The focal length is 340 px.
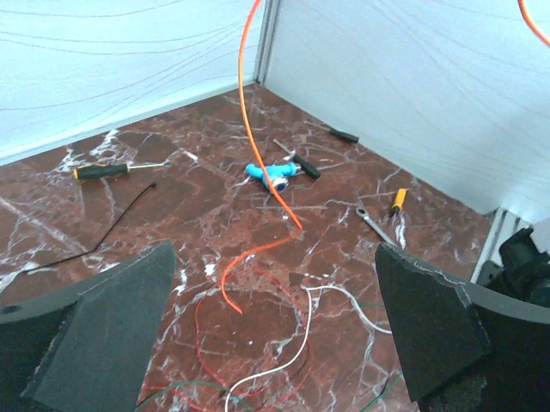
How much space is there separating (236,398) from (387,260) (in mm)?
327

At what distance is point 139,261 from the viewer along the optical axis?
11.7 cm

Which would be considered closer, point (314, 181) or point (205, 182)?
point (205, 182)

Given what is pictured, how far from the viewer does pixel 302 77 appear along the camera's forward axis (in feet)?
3.008

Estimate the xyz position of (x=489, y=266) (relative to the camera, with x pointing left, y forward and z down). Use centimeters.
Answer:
(-38.8, 60.6, 10.8)

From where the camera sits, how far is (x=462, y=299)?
0.083 metres

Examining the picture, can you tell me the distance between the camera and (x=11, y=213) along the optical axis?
0.485m

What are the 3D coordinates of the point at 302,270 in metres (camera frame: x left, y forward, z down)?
(-0.041, 0.524, 0.099)

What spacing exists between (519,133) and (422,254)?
334 mm

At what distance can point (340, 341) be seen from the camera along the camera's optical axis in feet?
1.494

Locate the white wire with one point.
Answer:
(308, 321)

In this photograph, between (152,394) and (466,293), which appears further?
(152,394)

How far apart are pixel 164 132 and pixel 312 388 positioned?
551 millimetres

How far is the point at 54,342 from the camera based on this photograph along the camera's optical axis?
0.069m

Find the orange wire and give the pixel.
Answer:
(241, 87)

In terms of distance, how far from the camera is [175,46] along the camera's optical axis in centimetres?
71.7

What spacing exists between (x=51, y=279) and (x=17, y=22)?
374mm

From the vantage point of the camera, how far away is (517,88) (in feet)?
2.104

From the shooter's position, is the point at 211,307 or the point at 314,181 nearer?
the point at 211,307
